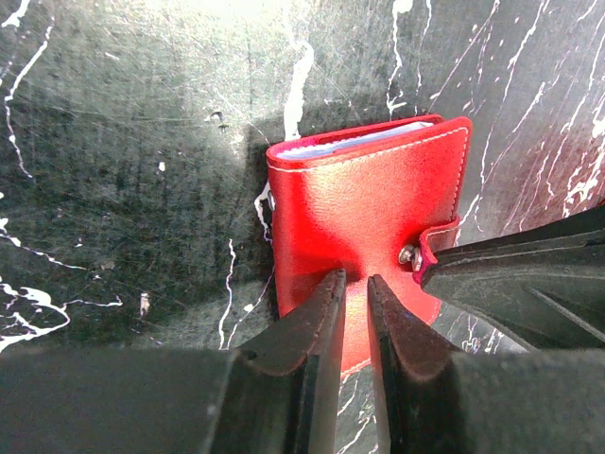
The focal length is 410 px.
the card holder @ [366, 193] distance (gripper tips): 0.035 m.
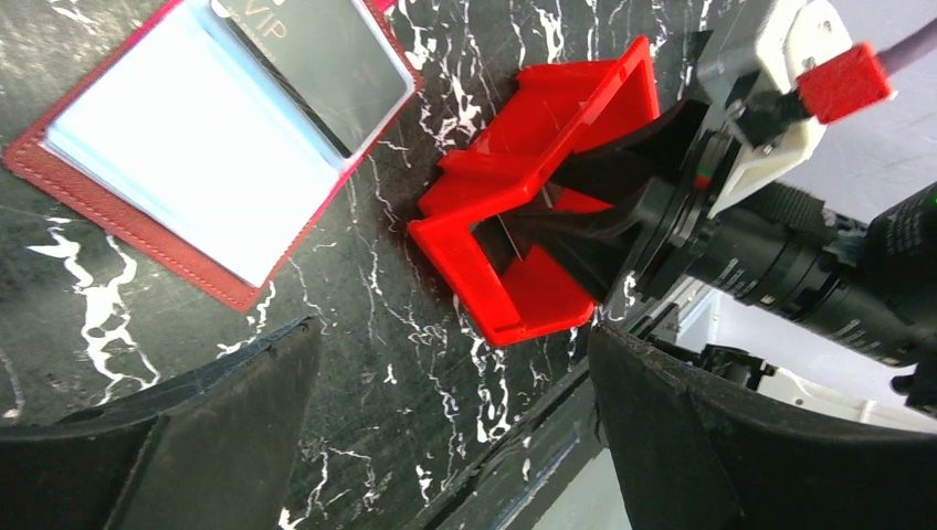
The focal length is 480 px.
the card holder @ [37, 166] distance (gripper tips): 0.155 m.
